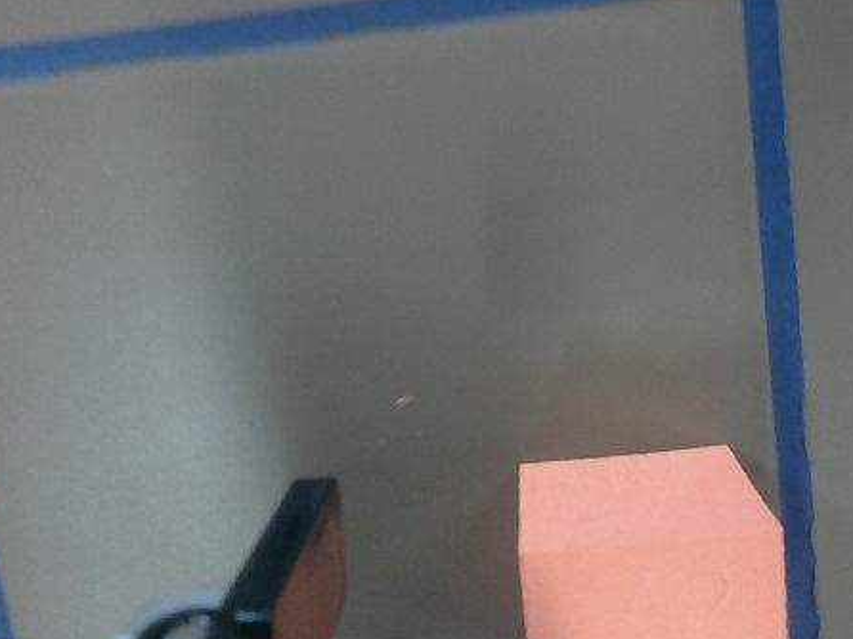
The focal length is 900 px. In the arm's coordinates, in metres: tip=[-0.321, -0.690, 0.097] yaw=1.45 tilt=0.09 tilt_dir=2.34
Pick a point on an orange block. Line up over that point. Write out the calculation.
Orange block: at (649, 551)
Where the gripper would land: (573, 374)
Offset right in the image ≈ 0.013 m
Offset up in the image ≈ -0.028 m
Image right, in the arm's axes = (cos(yaw), sin(yaw)) = (cos(1.45), sin(1.45)) = (0.121, 0.993)
Image up, in the arm's axes = (-sin(yaw), cos(yaw)) = (-0.993, 0.121)
Move = offset right × image right + offset up × image up = 0.013 × (0.121, 0.993) + (-0.028) × (-0.993, 0.121) = (0.029, 0.010) m
New position = tip + move = (-0.321, -0.690) + (0.029, 0.010) = (-0.292, -0.680) m
Length of the move = √(0.029² + 0.010²) = 0.031 m
Lined up before moving (within 0.02 m)? 0.031 ≥ 0.02, so no
